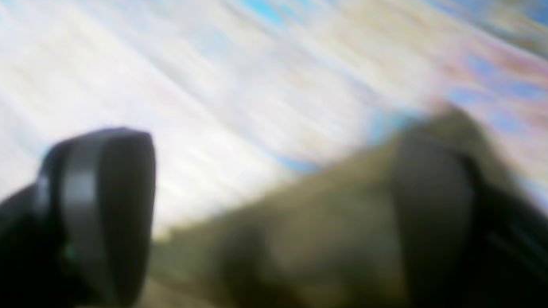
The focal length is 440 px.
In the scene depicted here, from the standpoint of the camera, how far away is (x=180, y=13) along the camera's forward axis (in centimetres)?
33.4

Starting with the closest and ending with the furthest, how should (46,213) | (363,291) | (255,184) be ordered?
1. (46,213)
2. (363,291)
3. (255,184)

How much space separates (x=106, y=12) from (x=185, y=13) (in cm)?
6.5

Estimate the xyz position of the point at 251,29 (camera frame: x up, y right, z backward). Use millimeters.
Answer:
(88, -16, -317)

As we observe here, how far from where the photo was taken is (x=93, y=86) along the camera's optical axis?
30.2cm

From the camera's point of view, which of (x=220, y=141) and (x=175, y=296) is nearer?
(x=175, y=296)

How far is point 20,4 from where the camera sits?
356mm

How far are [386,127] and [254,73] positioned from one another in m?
0.09

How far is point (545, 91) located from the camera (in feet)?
0.87

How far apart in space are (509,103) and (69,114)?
278mm

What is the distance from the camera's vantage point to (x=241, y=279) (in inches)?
7.37

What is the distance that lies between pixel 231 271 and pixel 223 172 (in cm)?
7.9

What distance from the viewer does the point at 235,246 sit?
0.20 meters

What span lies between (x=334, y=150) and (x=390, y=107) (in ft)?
0.15

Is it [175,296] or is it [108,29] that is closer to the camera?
[175,296]

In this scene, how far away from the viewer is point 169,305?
0.20 metres

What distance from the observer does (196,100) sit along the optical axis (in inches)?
11.31

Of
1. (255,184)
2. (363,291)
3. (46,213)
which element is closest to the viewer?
(46,213)

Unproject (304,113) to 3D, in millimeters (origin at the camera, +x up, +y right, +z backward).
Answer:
(25, 18, -273)

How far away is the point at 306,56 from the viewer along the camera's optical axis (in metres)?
0.30

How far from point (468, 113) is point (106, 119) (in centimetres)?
22.6

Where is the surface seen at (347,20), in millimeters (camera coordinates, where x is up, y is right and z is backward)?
(94, 51, -314)

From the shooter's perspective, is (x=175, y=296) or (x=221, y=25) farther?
(x=221, y=25)
